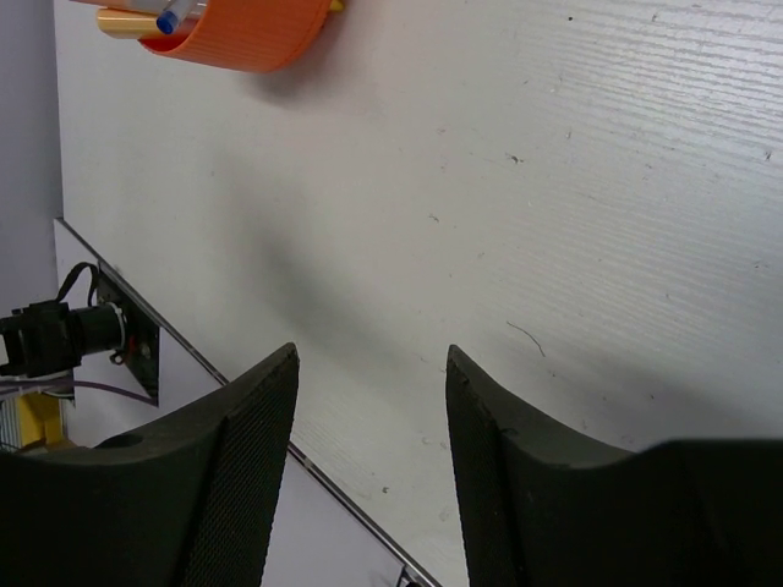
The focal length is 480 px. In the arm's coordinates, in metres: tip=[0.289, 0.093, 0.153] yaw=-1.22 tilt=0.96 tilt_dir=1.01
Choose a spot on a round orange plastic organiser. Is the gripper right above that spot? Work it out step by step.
Round orange plastic organiser: at (246, 36)
Where the gripper would land: (556, 296)
Error right in the picture ≈ -0.171 m
Error up in the picture ≈ 0.147 m
Picture right, in the arm's axes = (cos(yaw), sin(yaw)) = (cos(-1.22), sin(-1.22)) = (0.344, -0.939)
Picture up, in the arm's axes = (-sin(yaw), cos(yaw)) = (0.939, 0.344)
Move = error right * picture right + error up * picture up = -0.171 * (0.344, -0.939) + 0.147 * (0.939, 0.344) = (0.079, 0.211) m
Goal = tip + move = (0.289, 0.093) + (0.079, 0.211) = (0.368, 0.304) m
Distance to move = sqrt(0.079^2 + 0.211^2) = 0.225 m
Lined up (within 0.02 m)? 0.225 >= 0.02, so no
